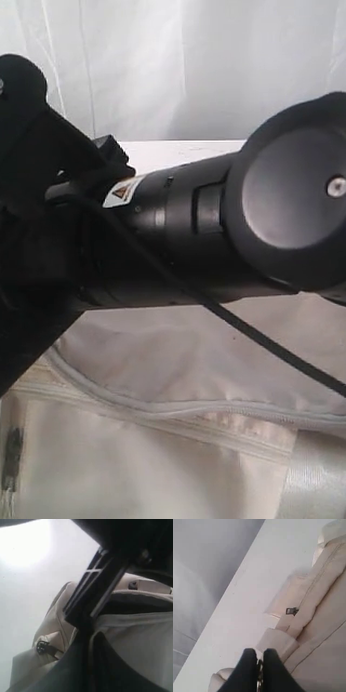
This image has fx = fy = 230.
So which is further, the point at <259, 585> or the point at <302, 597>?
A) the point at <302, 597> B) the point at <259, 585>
B
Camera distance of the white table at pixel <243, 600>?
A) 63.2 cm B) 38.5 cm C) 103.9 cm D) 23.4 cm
A
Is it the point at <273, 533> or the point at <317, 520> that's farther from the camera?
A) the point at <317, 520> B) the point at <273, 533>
B
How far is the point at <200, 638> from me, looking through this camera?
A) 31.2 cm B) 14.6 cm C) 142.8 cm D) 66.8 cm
D
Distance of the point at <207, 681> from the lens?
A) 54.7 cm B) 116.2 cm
A
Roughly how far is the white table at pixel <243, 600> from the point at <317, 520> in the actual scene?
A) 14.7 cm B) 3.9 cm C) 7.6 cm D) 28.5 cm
D
